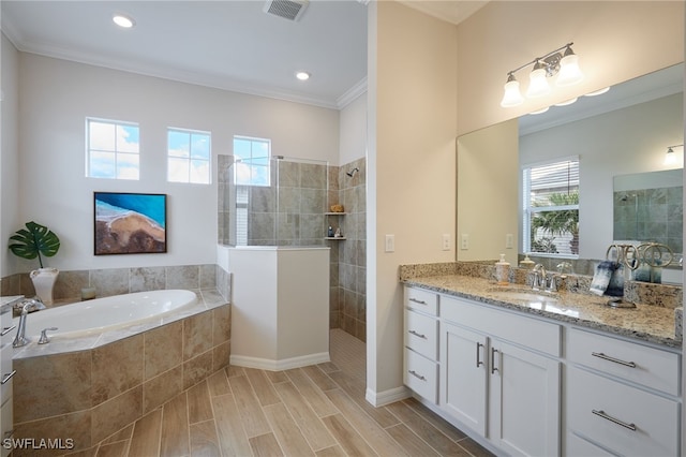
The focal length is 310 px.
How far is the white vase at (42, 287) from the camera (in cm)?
284.2
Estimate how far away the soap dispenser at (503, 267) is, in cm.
206.4
